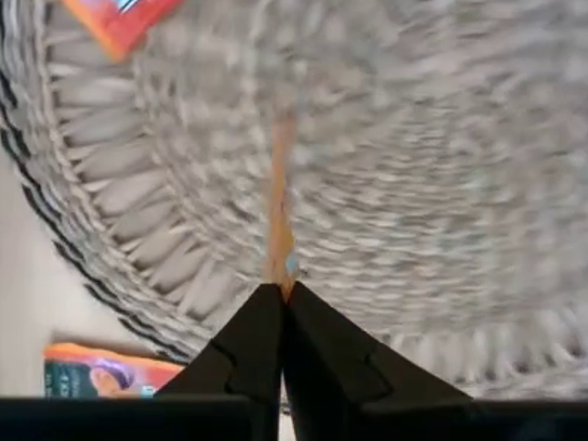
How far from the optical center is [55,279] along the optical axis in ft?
0.752

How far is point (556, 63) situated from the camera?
19.5cm

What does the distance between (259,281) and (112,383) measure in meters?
0.107

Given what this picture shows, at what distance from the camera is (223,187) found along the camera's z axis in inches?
8.28

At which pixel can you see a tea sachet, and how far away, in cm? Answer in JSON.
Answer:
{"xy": [279, 196], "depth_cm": 21.3}

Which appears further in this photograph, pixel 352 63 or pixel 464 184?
pixel 464 184

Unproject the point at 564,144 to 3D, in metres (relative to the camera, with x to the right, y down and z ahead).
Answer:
(0.110, -0.031, 0.209)

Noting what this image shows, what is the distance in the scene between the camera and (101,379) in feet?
0.836

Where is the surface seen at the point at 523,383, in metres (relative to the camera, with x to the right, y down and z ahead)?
(0.118, 0.085, 0.262)

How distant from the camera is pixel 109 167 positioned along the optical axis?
204mm

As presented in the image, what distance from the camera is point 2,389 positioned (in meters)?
0.259

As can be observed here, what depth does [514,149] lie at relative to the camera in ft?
0.685

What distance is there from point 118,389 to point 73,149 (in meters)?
0.139

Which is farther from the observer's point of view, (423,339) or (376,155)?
(423,339)

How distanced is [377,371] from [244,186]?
0.152 metres

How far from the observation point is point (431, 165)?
21.0 cm

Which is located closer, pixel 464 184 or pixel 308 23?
pixel 308 23

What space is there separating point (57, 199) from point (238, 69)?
102mm
